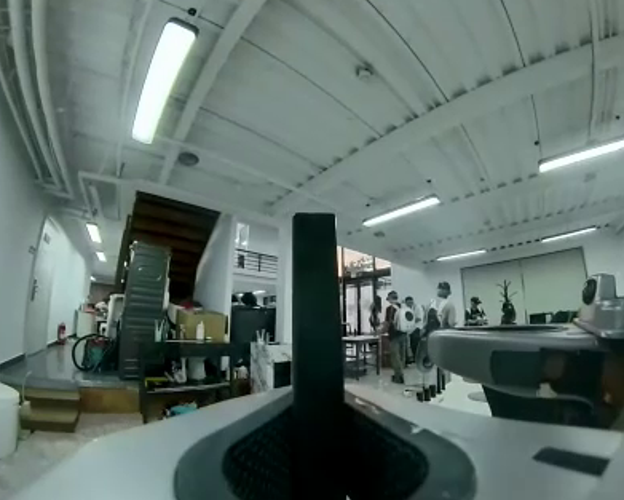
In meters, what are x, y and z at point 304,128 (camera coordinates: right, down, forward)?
(-0.075, -1.154, 2.176)

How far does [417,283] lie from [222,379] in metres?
4.443

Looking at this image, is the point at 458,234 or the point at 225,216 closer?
the point at 225,216

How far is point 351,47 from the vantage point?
1383mm

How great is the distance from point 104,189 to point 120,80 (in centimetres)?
200.2

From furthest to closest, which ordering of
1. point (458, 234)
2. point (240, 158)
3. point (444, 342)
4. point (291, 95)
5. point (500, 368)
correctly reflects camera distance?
point (458, 234)
point (240, 158)
point (291, 95)
point (444, 342)
point (500, 368)

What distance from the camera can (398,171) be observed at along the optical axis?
2.789 meters

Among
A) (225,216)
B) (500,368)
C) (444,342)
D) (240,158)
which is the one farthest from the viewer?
(225,216)

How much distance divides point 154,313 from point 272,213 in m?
2.147

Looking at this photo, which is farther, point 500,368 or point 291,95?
point 291,95

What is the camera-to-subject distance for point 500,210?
3.518 m

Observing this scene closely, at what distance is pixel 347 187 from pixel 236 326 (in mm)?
2436

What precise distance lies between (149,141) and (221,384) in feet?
8.119

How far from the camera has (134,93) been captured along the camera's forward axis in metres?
1.564

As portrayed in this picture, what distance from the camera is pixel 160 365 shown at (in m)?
2.508

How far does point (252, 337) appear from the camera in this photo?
3244 mm

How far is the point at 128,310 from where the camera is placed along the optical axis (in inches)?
91.56

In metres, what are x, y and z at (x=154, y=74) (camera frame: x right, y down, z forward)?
(-0.955, -1.090, 1.152)

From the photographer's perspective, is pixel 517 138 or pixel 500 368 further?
pixel 517 138

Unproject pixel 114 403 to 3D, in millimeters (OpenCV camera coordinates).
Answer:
(-2058, 1546, 1785)

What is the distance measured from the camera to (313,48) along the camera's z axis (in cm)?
140.3

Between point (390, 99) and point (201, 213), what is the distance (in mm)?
2955

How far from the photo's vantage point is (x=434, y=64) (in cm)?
143.3
